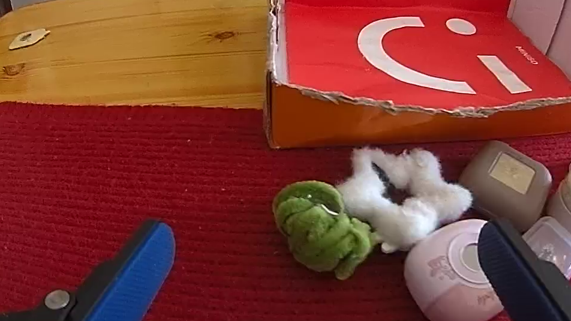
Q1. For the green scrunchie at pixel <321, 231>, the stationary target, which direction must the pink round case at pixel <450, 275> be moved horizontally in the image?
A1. Left.

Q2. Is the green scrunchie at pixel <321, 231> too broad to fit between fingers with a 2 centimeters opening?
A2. Yes.

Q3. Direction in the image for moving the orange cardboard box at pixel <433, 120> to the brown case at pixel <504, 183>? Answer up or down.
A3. Down.

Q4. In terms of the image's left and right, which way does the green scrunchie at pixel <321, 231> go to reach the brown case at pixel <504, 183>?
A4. Right.

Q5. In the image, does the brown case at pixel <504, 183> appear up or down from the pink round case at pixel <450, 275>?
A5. Up.

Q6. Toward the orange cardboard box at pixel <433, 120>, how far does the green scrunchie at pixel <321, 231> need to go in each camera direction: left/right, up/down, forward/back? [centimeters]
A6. 5.6 centimeters to the right, then 4.3 centimeters up, then 4.3 centimeters forward.

